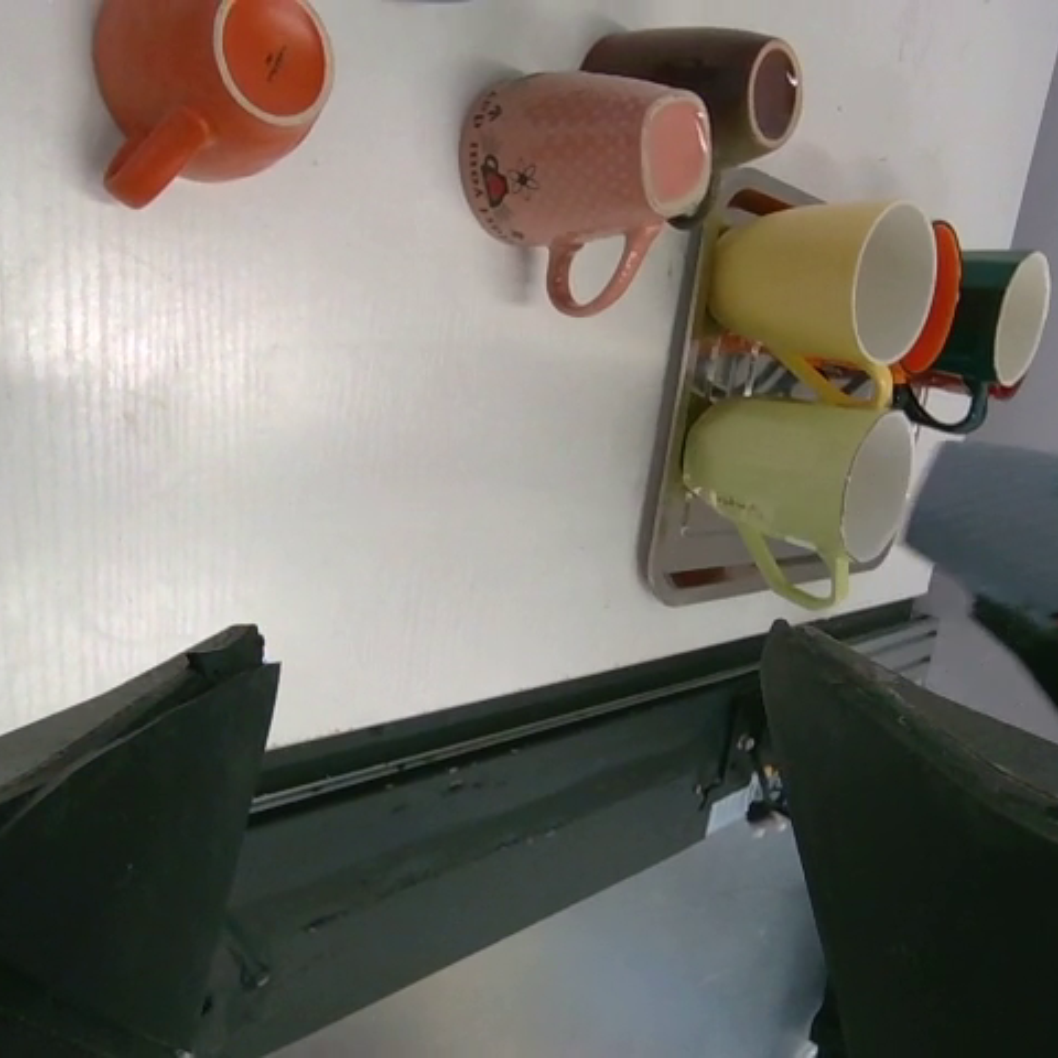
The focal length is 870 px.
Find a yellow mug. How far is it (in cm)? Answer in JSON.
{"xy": [814, 281], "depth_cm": 43.3}
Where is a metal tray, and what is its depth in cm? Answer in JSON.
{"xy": [695, 560], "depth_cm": 55.2}
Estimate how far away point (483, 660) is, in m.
0.446
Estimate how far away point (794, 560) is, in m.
0.624
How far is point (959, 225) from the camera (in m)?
0.712
